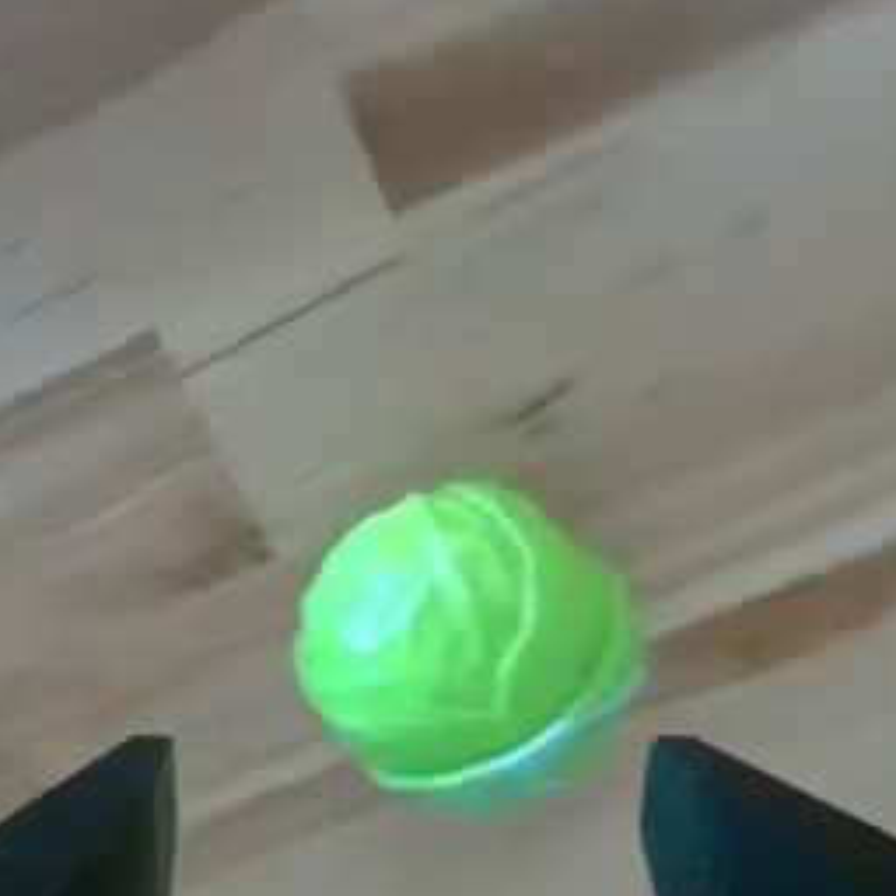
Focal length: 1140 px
the light green ball distance from lens = 15.8 centimetres
the light green ball width estimate = 4.9 centimetres
